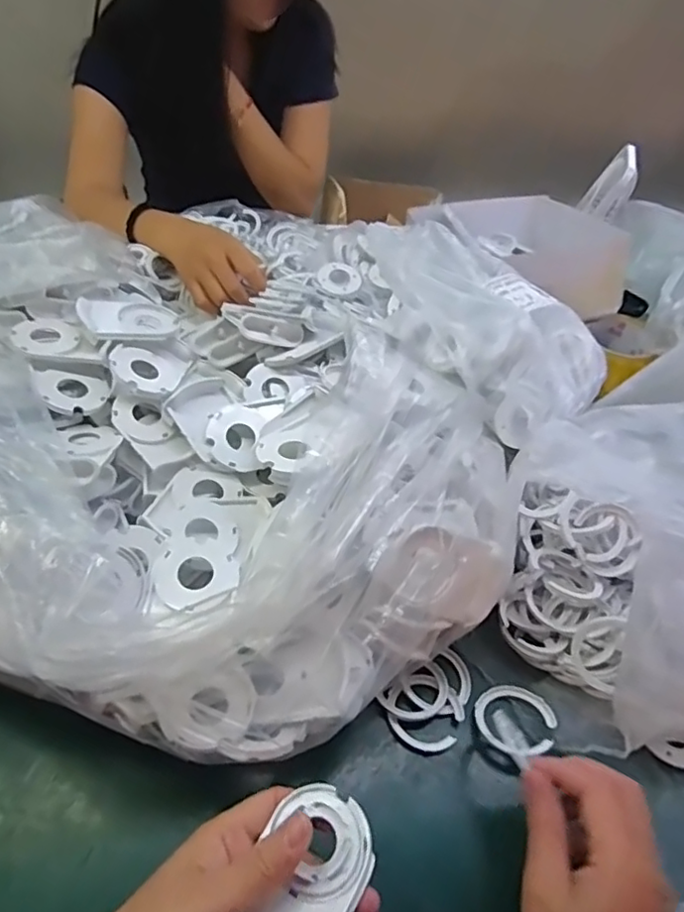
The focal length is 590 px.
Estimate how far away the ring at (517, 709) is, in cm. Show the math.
Endpoints: (474, 720), (557, 721)
Actual span ≈ 5.6 cm
Span in pixels = √((557 - 474)² + (721 - 720)²) = 83 px
Distance from the camera = focal length · actual span / span in pixels = 590 · 5.6 / 83 = 39.8 cm
